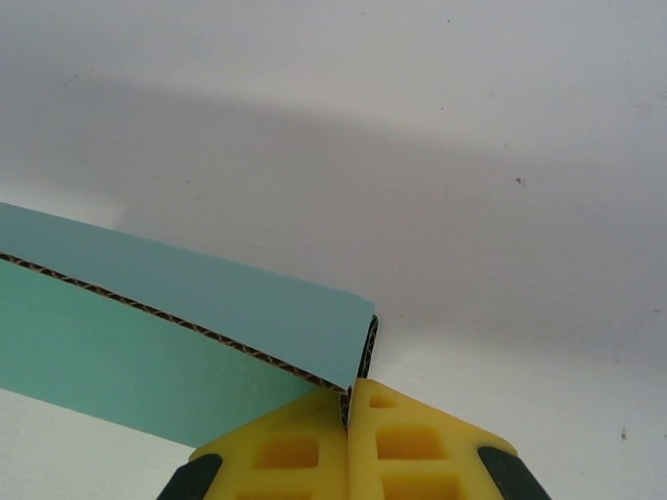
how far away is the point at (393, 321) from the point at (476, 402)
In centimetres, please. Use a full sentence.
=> distance from the point at (476, 402) to the point at (393, 321) is roughly 5.3 centimetres
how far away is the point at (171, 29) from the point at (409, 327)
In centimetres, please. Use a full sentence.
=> distance from the point at (409, 327) to the point at (171, 29) is roughly 22.5 centimetres
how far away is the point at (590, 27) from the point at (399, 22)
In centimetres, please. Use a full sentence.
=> distance from the point at (399, 22) to the point at (590, 27) is roughly 10.5 centimetres
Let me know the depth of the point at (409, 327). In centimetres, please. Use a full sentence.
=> From the lens, the point at (409, 327) is about 19.7 centimetres away.
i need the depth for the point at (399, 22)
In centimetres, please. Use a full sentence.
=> The point at (399, 22) appears at a camera distance of 23.3 centimetres.
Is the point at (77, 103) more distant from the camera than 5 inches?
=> yes
